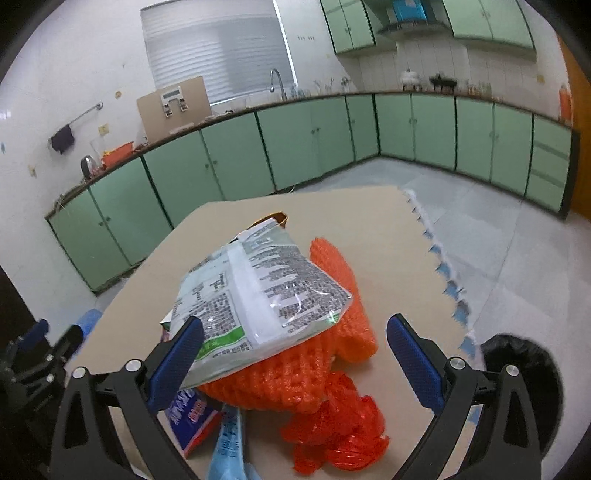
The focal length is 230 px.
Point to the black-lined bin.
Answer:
(540,386)

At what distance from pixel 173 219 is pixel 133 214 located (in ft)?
1.025

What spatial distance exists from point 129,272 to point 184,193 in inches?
29.35

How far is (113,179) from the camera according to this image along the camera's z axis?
1.077 metres

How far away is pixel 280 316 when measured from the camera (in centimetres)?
11.3

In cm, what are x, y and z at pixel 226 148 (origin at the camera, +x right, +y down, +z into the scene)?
(-49.4, -73.6, 145.0)

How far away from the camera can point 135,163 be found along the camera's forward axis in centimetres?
113.2

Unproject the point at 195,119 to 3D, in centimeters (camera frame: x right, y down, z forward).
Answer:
(-76.9, -101.1, 139.6)

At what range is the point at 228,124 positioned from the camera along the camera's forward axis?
137.2 cm

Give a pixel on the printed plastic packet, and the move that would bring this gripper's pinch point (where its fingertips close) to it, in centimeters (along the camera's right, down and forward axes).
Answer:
(258,295), offset (-2.3, -1.1, 0.0)

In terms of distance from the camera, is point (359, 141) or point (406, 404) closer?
point (406, 404)

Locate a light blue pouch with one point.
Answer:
(229, 443)

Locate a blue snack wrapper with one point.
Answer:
(192, 417)

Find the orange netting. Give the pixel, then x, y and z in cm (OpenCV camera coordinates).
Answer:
(295, 384), at (0.0, 7.0, 10.4)

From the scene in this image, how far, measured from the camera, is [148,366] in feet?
0.208

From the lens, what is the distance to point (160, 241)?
4.780 ft

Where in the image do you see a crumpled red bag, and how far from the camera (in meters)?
(332, 436), 0.104 meters

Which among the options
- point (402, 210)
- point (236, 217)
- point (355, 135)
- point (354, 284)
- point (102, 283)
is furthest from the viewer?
point (355, 135)

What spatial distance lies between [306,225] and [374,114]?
231.7cm

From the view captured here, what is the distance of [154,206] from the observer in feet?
4.371

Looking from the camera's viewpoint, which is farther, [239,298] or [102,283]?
[102,283]

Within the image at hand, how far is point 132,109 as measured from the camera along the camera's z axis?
49.44 inches

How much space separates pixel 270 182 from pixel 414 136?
1.475 metres
